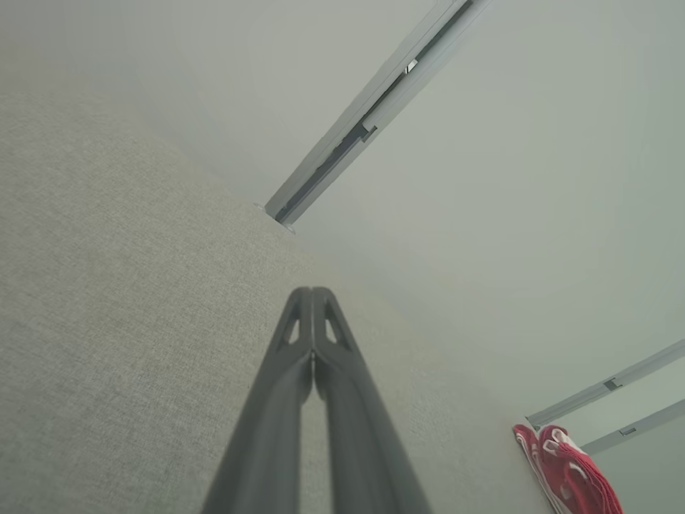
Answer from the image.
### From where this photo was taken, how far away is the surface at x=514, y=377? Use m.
1.007 m

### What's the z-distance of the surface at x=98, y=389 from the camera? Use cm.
15.1 cm

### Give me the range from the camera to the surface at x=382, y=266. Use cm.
81.0 cm

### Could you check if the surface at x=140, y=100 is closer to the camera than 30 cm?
No

